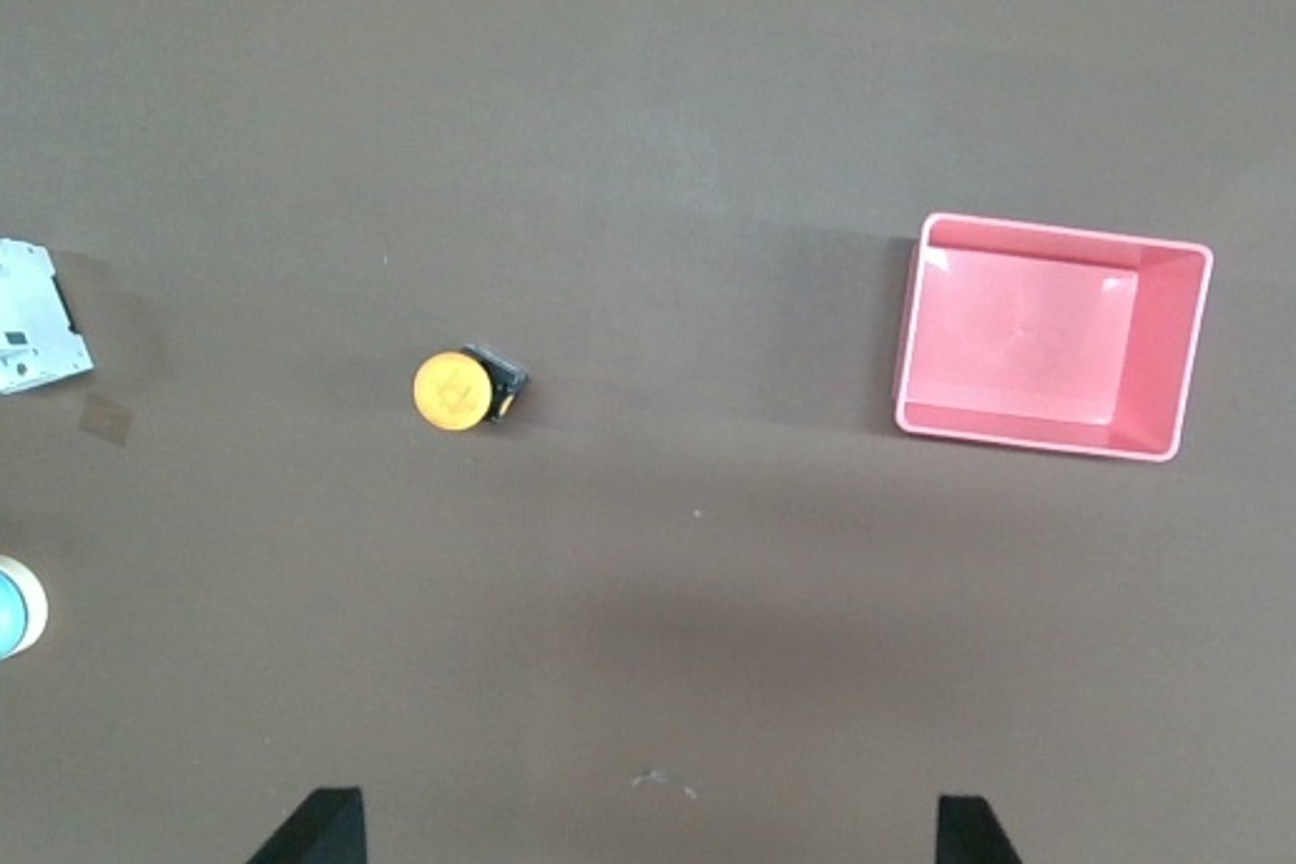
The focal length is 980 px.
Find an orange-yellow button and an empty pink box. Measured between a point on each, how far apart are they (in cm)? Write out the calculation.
Orange-yellow button: at (458, 388), depth ≈ 48.5 cm
Empty pink box: at (1048, 340), depth ≈ 55.0 cm
Offset across the image ≈ 31.8 cm
Depth offset = 55.0 − 48.5 = 6.5 cm
Straight-line distance = √(offset across the image² + depth offset²) = √(31.8² + 6.5²) = 32.5 cm
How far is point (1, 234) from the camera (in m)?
0.553
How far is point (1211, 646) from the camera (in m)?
0.576
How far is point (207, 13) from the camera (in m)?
0.532
